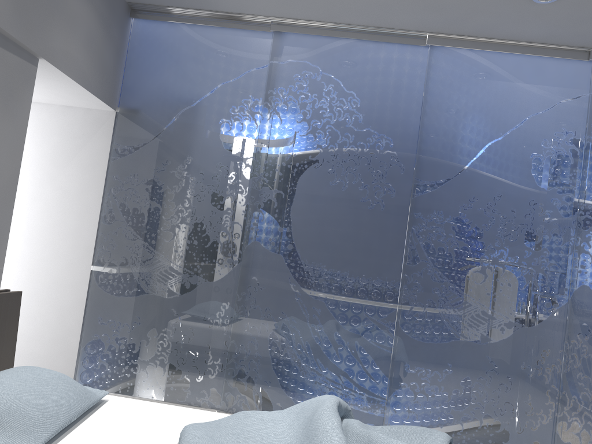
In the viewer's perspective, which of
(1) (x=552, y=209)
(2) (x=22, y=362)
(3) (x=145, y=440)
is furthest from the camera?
(2) (x=22, y=362)

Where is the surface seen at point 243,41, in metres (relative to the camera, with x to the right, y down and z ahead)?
(-0.37, -1.26, 3.58)

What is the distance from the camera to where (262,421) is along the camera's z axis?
2153 millimetres

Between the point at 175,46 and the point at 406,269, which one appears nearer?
the point at 406,269

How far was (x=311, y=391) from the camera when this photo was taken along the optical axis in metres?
3.36

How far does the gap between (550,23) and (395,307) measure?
1.98 meters

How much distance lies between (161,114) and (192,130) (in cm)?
26

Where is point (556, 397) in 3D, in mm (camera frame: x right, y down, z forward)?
(1639, 1104, 3226)

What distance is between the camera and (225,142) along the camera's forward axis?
3.54 metres

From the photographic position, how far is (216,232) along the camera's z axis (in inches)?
138

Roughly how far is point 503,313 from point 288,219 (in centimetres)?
151

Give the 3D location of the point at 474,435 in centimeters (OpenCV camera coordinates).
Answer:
(113, 135, 324)

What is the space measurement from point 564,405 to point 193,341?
240 centimetres

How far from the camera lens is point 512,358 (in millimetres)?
3262

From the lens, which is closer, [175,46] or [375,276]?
[375,276]

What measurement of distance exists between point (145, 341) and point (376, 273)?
1.62 metres

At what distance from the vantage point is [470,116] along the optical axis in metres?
3.39

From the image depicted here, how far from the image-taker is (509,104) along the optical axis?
338cm

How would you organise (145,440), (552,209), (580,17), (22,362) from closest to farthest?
(145,440), (580,17), (552,209), (22,362)

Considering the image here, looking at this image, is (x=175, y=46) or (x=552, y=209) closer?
(x=552, y=209)

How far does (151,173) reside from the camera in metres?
3.56

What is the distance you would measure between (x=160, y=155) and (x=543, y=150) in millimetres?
2567

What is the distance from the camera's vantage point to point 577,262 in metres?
3.25
